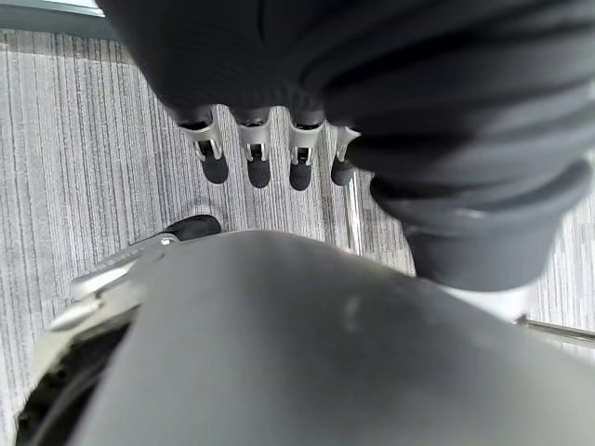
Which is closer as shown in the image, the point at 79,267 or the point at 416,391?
the point at 416,391

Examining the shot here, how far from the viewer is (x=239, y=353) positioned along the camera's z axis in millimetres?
80

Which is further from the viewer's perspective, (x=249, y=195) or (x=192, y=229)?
(x=249, y=195)

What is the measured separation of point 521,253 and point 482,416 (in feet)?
0.124

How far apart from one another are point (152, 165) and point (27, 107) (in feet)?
0.689

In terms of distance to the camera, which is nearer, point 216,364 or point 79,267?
point 216,364

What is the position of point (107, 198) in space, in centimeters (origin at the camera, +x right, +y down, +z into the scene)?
(-36.1, -7.5, 54.1)

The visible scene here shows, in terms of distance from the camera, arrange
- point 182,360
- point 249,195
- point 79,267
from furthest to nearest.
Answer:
1. point 249,195
2. point 79,267
3. point 182,360

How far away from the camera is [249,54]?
0.225 feet

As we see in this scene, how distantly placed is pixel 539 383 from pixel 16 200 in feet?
2.259

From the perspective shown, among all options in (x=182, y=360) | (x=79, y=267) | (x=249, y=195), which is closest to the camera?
(x=182, y=360)

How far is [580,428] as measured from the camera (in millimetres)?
63

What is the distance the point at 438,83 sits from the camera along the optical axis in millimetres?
51

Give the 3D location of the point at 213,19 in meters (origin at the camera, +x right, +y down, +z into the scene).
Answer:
(-0.019, -0.046, 0.061)

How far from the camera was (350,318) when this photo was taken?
0.090 metres

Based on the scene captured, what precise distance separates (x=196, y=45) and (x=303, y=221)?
0.629 m

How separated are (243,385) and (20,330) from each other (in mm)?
630

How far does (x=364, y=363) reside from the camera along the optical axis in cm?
7.4

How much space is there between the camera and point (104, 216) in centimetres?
53.8

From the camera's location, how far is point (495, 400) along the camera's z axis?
0.065 metres

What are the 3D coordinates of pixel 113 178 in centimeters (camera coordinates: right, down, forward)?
(-35.2, -11.2, 54.6)

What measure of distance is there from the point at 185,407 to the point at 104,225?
1.900 feet

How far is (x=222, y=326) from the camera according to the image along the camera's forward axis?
96 mm
